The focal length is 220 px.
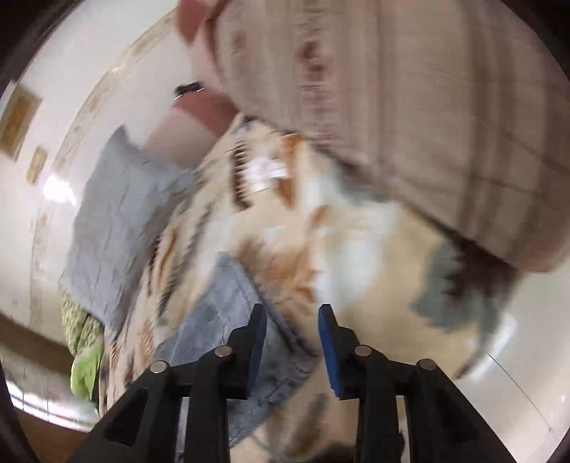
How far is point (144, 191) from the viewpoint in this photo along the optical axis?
0.479 m

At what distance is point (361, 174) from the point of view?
196 mm

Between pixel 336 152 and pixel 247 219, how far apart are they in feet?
0.491

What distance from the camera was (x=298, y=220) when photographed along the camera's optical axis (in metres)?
0.233

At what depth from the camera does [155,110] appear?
2.152ft

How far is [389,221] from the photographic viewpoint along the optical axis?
0.161 meters

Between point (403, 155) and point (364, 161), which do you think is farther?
point (364, 161)

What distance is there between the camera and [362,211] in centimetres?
18.1

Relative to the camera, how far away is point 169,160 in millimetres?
590

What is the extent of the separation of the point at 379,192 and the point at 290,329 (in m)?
0.144

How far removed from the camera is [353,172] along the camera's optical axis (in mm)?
204

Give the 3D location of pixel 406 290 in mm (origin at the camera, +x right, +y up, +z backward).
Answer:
(83, -28, -136)

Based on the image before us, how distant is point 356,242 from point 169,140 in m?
0.698

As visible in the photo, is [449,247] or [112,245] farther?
[112,245]

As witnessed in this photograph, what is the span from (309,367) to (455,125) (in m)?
0.193

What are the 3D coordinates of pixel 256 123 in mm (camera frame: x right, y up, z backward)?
(-71, 284, -425)

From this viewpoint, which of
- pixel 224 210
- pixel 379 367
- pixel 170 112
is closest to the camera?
pixel 379 367

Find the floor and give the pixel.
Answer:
[516,373]

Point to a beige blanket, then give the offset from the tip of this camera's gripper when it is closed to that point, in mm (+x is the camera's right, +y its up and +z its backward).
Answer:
[427, 106], offset (78, 118, 44)
